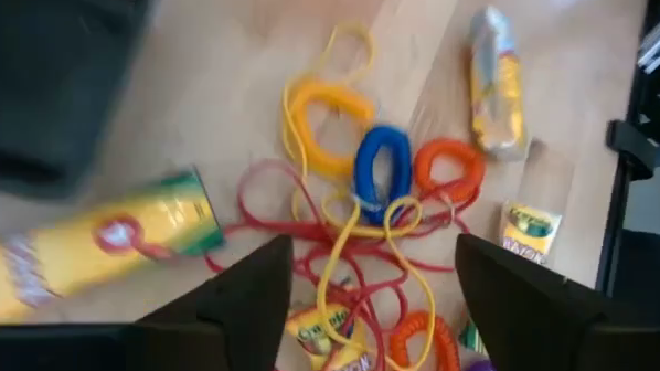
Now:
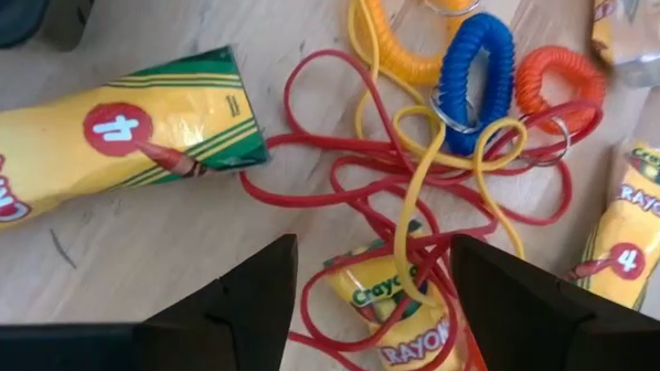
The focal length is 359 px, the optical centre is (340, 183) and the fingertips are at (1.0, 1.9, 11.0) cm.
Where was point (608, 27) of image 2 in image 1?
[480, 121]
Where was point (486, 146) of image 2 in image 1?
[392, 219]
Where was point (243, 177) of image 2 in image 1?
[206, 257]
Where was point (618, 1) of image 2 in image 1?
[483, 104]
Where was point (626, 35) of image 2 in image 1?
[491, 128]
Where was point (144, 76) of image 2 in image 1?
[134, 194]
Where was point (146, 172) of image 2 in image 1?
[136, 262]
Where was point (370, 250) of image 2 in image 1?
[310, 303]
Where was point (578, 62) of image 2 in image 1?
[461, 148]
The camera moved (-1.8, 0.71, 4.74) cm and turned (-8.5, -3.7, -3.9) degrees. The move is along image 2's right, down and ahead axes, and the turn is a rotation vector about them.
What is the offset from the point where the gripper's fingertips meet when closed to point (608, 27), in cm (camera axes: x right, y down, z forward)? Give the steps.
In image 1: (480, 121)
Lens distortion: small
Without the rotation = (480, 121) rotated by (8.5, 3.7, 3.9) degrees = (519, 73)
Parallax in x = 519 - 608 = -89 px
Pixels from centre = 519 - 340 = 179 px
Depth = (focal length · move right - pixels from centre · move ahead) / parallax = (359 · (-1.8) - 179 · 4.74) / (-89) = (-646.2 - 848.46) / (-89) = -1494.66 / (-89) = 16.8 cm
Right of the camera ≈ 12.8 cm
Down from the camera ≈ -7.4 cm
From the fingertips = (right, down, depth) - fingertips = (12.8, -7.4, 16.8) - (1.0, 1.9, 11.0) = (11.8, -9.3, 5.8) cm
Is that point where the fingertips would close? no
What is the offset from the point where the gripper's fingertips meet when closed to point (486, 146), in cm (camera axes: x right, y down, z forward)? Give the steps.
In image 1: (392, 219)
Lens distortion: small
Without the rotation = (392, 219) rotated by (8.5, 3.7, 3.9) degrees = (415, 170)
Parallax in x = 415 - 486 = -71 px
Pixels from centre = 415 - 340 = 75 px
Depth = (focal length · move right - pixels from centre · move ahead) / parallax = (359 · (-1.8) - 75 · 4.74) / (-71) = (-646.2 - 355.5) / (-71) = -1001.7 / (-71) = 14.1 cm
Right of the camera = (x - centre x) · depth / focal length = (486 - 340) · 14.1 / 359 = 5.7 cm
Down from the camera = (y - centre y) · depth / focal length = (146 - 183) · 14.1 / 359 = -1.5 cm
From the fingertips = (right, down, depth) - fingertips = (5.7, -1.5, 14.1) - (1.0, 1.9, 11.0) = (4.7, -3.4, 3.1) cm
Is that point where the fingertips would close? no
